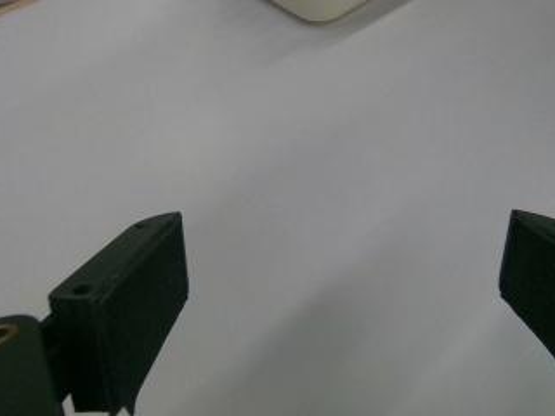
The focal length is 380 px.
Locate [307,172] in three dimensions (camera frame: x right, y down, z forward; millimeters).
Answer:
(15, -18, 188)

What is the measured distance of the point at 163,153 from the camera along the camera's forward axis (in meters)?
0.209

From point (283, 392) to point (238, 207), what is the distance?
0.084m

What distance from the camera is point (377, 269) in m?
0.155

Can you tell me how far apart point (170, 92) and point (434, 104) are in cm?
15.7

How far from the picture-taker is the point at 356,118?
0.203 meters

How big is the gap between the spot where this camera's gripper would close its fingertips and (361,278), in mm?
49

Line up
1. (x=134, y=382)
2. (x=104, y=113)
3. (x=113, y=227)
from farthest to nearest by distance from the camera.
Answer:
1. (x=104, y=113)
2. (x=113, y=227)
3. (x=134, y=382)

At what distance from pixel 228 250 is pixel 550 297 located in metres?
0.123

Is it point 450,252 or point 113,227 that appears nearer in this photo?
point 450,252

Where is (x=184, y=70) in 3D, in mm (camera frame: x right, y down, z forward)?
(-60, -90, 249)

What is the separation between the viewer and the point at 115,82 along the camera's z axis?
0.252m

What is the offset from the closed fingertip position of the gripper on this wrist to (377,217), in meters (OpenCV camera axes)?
(0.028, -0.003, 0.055)

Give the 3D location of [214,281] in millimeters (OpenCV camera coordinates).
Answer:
(-27, 32, 163)

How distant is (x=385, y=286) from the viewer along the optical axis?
0.493 ft

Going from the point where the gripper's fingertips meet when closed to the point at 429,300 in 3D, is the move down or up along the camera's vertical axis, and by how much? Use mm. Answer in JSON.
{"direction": "down", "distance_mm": 29}

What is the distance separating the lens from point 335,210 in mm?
173

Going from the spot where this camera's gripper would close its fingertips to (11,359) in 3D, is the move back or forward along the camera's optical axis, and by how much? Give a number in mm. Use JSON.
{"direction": "back", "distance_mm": 53}

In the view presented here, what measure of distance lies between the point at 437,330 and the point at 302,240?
6.6cm

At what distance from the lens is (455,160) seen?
0.179m

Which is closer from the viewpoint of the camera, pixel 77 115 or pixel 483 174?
pixel 483 174

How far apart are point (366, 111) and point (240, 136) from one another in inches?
2.80

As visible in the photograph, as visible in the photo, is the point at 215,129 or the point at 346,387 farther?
the point at 215,129

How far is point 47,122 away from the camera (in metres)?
0.238

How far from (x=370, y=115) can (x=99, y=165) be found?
0.492 ft

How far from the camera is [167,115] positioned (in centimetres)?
22.6

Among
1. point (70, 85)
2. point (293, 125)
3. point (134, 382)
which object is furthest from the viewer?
point (70, 85)
